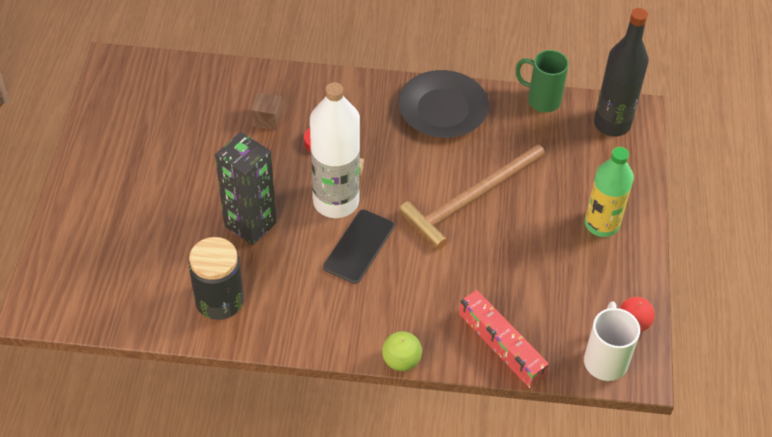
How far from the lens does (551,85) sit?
253.4 cm

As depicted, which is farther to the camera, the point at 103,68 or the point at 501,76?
the point at 501,76

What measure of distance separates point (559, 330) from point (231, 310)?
58.2 cm

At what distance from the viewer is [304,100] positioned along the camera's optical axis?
2.60 m

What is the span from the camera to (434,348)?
226.3cm

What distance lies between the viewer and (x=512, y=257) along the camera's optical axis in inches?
93.85

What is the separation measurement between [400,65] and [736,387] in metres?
1.36

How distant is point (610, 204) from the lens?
7.666 ft

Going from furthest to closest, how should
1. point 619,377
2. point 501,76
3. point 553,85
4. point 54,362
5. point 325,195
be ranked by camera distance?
point 501,76
point 54,362
point 553,85
point 325,195
point 619,377

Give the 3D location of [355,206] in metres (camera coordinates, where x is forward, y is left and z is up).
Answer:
(2.434, 0.058, 0.023)

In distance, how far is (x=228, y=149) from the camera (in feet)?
7.37

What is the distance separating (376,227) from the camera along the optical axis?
2408mm

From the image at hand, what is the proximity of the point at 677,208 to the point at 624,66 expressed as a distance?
1.19 m

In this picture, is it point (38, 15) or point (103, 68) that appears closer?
point (103, 68)

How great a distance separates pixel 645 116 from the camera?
102.36 inches

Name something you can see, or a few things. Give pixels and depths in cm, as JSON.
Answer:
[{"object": "plate", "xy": [443, 104], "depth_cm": 260.1}, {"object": "mug", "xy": [614, 333], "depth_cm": 224.6}]

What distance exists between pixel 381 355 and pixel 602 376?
38.3 centimetres

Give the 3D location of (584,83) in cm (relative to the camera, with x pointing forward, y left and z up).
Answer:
(379.3, -58.6, 39.8)
